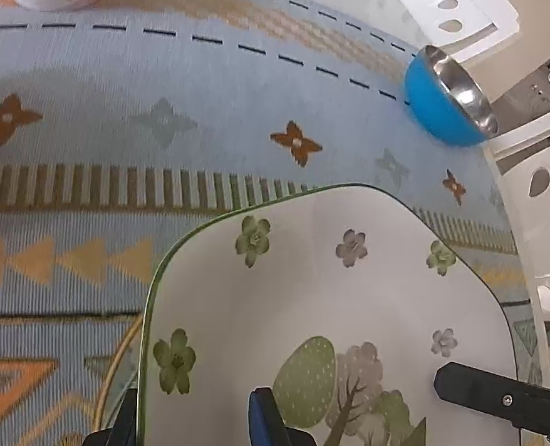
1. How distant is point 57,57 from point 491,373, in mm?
318 mm
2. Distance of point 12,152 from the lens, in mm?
179 mm
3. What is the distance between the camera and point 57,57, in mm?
222 mm
